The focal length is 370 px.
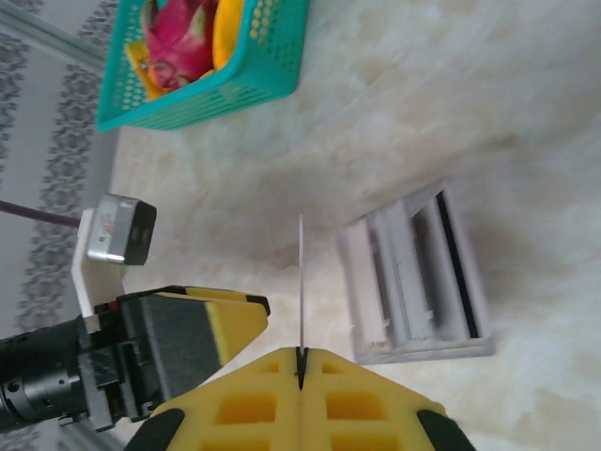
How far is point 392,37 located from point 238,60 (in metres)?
0.145

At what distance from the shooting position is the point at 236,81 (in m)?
0.357

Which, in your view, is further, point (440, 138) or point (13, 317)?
point (13, 317)

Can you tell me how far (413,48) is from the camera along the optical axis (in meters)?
0.324

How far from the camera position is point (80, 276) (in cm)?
21.7

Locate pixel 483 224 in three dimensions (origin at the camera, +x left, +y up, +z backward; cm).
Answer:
(-13.0, 0.4, -26.1)

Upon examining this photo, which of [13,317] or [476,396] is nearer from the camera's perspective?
[476,396]

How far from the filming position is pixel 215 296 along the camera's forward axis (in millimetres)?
272

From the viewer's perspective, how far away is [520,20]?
0.267 meters

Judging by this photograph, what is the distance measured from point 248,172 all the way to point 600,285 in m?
0.353

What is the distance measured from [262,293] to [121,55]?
442 mm

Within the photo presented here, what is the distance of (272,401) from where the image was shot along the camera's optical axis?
2.74 inches

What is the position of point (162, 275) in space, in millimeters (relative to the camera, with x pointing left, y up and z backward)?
(205, -69, -548)

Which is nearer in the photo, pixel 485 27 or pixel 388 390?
pixel 388 390

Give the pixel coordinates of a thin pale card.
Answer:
[301,282]

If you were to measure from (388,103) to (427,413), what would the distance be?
31.1cm

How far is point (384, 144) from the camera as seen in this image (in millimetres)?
327

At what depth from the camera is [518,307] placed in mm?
238
